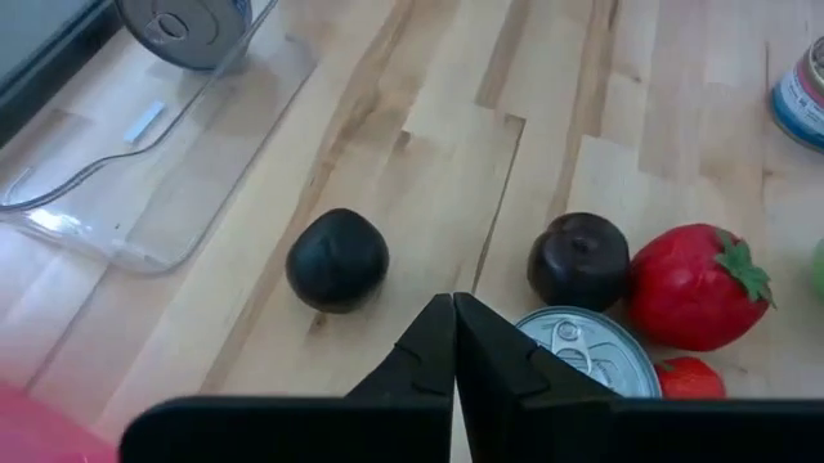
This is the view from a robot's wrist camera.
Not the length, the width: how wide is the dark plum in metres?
Approximately 0.051 m

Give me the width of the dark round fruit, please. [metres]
Approximately 0.054 m

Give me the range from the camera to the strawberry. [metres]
Approximately 0.204 m

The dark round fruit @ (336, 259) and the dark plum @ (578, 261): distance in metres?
Approximately 0.127 m

